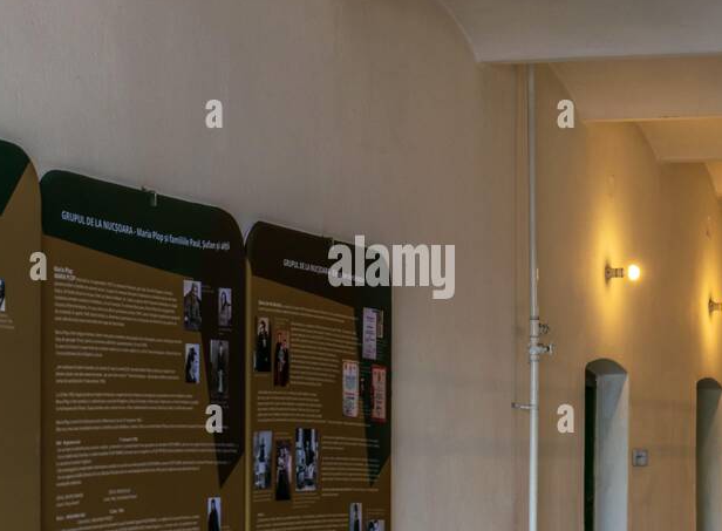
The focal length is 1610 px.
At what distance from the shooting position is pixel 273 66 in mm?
4630

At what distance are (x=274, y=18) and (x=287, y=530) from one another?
4.81ft

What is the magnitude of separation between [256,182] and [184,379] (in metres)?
0.73

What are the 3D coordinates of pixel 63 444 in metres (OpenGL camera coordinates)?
(-0.64, -0.39, -3.49)

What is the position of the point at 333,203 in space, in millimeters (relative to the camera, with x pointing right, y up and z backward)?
(-85, 193, -5012)

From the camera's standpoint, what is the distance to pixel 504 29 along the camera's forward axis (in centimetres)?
610

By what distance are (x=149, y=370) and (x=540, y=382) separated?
10.5 ft

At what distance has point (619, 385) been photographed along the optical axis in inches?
318

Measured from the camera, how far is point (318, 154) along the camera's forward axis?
4.91 meters

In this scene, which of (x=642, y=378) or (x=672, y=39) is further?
(x=642, y=378)

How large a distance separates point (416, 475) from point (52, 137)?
2366 mm

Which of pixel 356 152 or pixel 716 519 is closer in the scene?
pixel 356 152

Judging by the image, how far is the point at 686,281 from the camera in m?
9.39

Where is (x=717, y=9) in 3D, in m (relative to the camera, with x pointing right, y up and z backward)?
(1.30, 0.93, -5.85)

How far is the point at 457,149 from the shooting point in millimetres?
6013

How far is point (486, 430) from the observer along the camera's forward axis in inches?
244

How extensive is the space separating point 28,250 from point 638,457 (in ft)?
17.6

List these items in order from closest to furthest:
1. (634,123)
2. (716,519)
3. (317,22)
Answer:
(317,22) < (634,123) < (716,519)

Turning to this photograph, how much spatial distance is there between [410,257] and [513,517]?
1445 millimetres

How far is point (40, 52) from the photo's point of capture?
3.55 metres

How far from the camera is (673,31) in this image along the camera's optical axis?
234 inches

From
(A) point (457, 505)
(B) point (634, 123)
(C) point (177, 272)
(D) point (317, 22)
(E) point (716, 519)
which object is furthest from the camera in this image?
(E) point (716, 519)

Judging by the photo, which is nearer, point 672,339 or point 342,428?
point 342,428
